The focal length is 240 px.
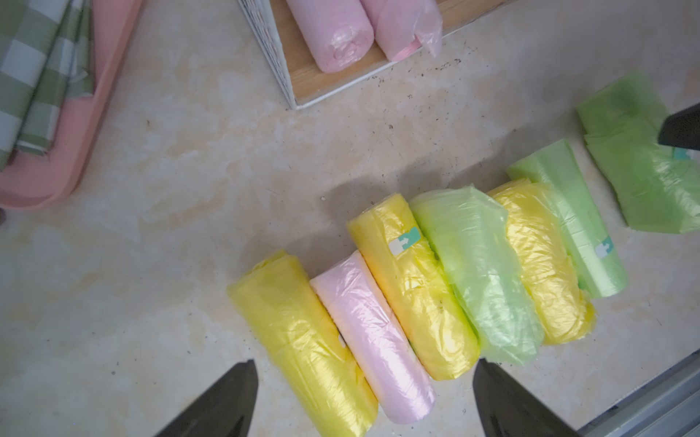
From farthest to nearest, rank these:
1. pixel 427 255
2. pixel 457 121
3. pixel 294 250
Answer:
1. pixel 457 121
2. pixel 294 250
3. pixel 427 255

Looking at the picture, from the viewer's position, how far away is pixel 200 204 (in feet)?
0.686

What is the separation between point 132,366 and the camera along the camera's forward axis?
200mm

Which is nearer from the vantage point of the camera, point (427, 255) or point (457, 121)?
point (427, 255)

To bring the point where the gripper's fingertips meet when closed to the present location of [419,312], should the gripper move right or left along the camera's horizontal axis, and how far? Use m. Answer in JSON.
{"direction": "right", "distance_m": 0.044}

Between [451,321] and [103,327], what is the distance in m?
0.277

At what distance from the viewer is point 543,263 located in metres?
0.192

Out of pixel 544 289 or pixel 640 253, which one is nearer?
pixel 544 289

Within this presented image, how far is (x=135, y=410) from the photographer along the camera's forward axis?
7.86 inches

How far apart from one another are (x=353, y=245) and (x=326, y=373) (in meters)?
0.098

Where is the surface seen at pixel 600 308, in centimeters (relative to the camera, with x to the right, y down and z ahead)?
(24.7, 7.3, 25.0)

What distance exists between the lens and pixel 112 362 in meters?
0.199

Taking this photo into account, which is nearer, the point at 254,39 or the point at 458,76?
the point at 254,39

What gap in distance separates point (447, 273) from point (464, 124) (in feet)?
0.469

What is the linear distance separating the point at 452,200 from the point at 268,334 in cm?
15.7

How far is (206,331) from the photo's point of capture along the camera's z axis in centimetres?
20.7

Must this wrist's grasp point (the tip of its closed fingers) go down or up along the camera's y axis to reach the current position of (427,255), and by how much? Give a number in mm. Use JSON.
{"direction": "up", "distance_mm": 34}

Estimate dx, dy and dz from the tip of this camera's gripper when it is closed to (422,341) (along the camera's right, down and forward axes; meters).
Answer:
(0.047, 0.025, 0.087)

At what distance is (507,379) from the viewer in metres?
0.083

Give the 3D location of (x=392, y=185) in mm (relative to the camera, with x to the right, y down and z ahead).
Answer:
(32, -40, 228)

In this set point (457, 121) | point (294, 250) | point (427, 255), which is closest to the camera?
point (427, 255)

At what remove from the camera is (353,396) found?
0.584ft

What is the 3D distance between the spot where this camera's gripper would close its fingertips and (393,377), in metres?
0.100

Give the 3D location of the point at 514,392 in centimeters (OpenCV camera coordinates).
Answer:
(4.8, 4.6, 7.5)

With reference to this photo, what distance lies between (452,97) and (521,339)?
0.205 meters

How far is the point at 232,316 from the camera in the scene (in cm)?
21.0

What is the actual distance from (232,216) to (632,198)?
0.372 metres
